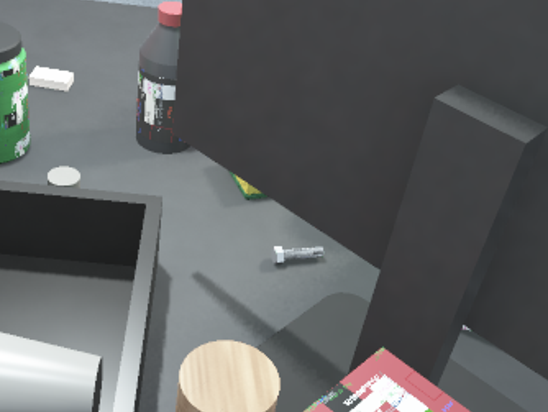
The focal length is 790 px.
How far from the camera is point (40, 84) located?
0.913 meters

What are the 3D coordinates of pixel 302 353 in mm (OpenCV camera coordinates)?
(23, 119, 635)

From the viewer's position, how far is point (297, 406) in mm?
592

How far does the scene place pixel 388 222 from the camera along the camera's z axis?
52.6 centimetres

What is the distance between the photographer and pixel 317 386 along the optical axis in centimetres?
61.0

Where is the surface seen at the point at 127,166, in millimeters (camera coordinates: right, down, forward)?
(-155, -42, 817)

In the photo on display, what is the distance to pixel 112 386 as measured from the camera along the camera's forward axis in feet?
1.929

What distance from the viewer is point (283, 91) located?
0.543 metres

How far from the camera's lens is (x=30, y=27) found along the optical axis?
1032 millimetres

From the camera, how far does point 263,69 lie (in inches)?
21.57

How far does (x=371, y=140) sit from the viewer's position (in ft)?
1.668

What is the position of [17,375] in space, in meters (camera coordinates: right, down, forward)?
(-0.164, 0.108, 0.492)
